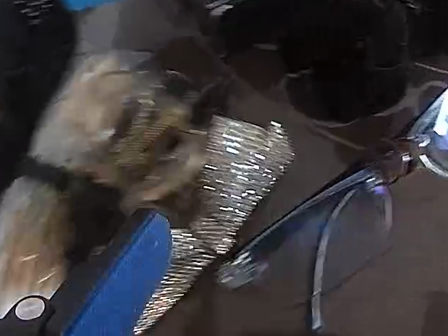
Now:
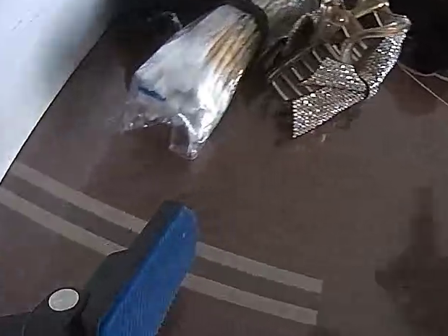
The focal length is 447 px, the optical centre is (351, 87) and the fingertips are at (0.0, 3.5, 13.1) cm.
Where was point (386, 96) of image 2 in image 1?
[287, 194]
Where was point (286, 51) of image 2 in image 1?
[111, 204]
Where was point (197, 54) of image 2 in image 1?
out of view
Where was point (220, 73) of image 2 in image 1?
[27, 290]
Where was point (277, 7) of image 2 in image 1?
[85, 146]
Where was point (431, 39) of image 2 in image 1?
[327, 79]
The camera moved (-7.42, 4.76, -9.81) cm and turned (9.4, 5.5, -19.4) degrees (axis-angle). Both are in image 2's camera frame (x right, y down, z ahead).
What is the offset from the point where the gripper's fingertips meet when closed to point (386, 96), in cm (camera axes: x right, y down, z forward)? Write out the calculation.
In image 1: (287, 194)
Lens distortion: small
Without the rotation = (287, 194) rotated by (-9.4, -5.5, 19.4) degrees = (191, 240)
Shift in x = 191 - 386 = -195 px
Pixels from centre = 191 - 351 = -160 px
Depth = (focal length * move right - pixels from centre * move ahead) / shift = (447 * (-7.42) - (-160) * (-9.81)) / (-195) = (-3316.74 - 1569.6) / (-195) = -4886.34 / (-195) = 25.1 cm
Right of the camera = (x - centre x) * depth / focal length = (386 - 351) * 25.1 / 447 = 2.0 cm
Down from the camera = (y - centre y) * depth / focal length = (96 - 87) * 25.1 / 447 = 0.5 cm
From the fingertips = (right, down, depth) - fingertips = (2.0, 0.5, 25.1) - (0.0, 3.5, 13.1) = (2.0, -3.0, 12.0) cm
Between the fingers? no
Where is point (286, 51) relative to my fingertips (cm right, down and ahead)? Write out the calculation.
In image 1: (111, 204)
Lens distortion: too large to triangulate
Depth ~ 20.8 cm
Right of the camera = (x - centre x) * depth / focal length = (286 - 351) * 20.8 / 447 = -3.0 cm
Down from the camera = (y - centre y) * depth / focal length = (51 - 87) * 20.8 / 447 = -1.7 cm
From the fingertips = (right, down, depth) - fingertips = (-3.0, -1.7, 20.8) - (0.0, 3.5, 13.1) = (-3.0, -5.2, 7.7) cm
Between the fingers? no
